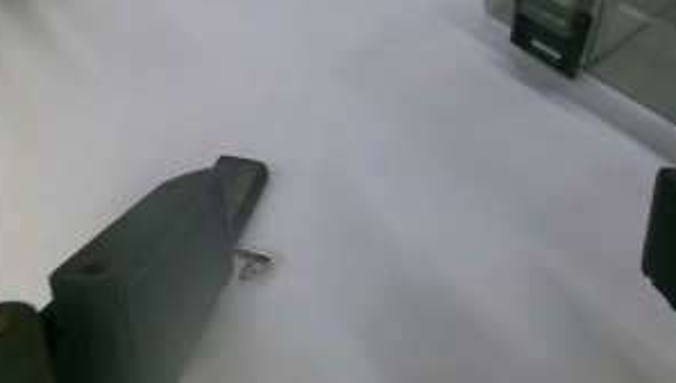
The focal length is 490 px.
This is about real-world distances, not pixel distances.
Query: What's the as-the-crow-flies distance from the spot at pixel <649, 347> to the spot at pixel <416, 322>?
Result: roughly 5.5 centimetres
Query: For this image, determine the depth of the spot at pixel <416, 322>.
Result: roughly 12.5 centimetres
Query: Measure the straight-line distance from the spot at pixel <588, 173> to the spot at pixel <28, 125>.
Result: roughly 19.7 centimetres
